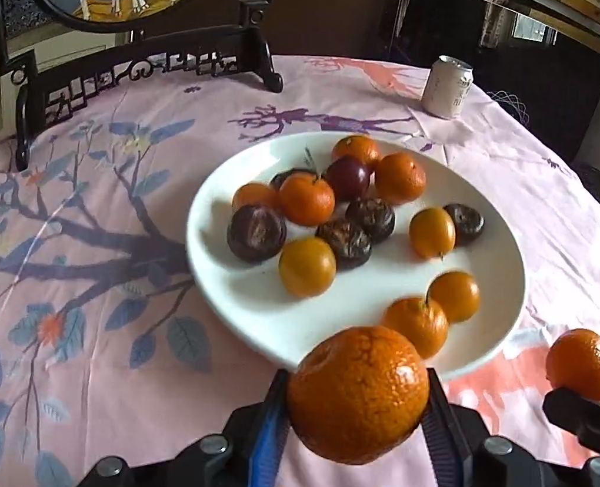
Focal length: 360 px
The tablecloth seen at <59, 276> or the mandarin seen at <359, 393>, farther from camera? The tablecloth is the farther one.
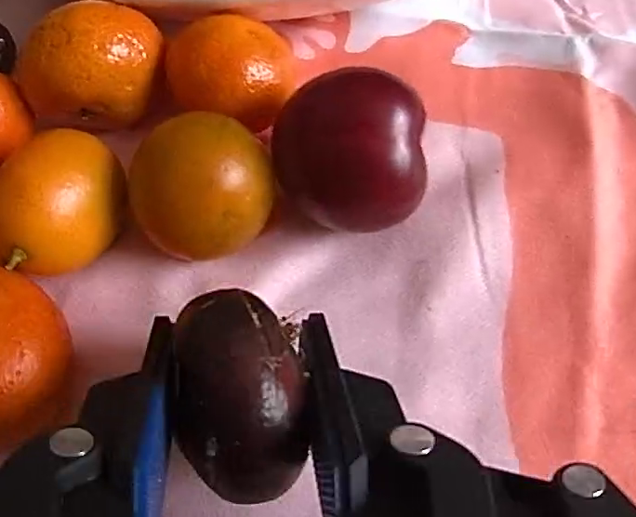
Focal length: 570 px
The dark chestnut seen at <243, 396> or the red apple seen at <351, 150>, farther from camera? The red apple is the farther one.
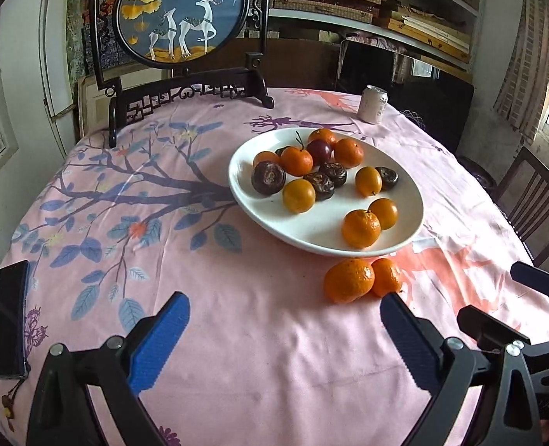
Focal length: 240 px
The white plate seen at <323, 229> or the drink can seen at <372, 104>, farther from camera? The drink can is the farther one.
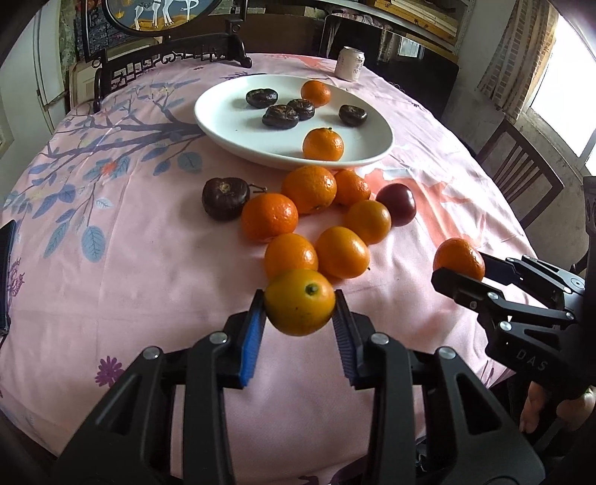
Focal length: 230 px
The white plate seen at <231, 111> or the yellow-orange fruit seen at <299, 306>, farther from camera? The white plate is the farther one.
